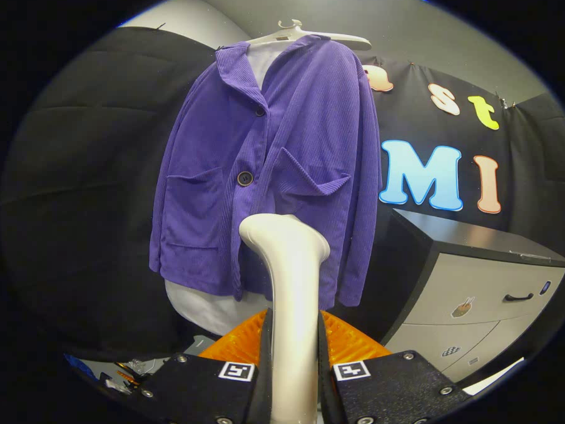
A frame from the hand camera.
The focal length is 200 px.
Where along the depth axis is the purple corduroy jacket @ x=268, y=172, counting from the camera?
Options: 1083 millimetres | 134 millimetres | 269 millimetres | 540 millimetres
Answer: 269 millimetres
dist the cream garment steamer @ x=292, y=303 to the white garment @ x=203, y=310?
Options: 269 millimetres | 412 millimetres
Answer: 269 millimetres
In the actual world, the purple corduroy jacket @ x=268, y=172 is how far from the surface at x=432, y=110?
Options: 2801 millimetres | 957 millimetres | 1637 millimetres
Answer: 957 millimetres
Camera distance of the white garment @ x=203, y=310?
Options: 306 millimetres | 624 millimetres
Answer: 306 millimetres
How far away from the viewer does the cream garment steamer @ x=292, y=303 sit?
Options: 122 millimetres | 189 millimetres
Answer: 122 millimetres
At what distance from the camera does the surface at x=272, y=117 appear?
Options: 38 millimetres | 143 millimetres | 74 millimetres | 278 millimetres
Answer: 278 millimetres
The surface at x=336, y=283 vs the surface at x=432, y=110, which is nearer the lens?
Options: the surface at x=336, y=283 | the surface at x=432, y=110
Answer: the surface at x=336, y=283
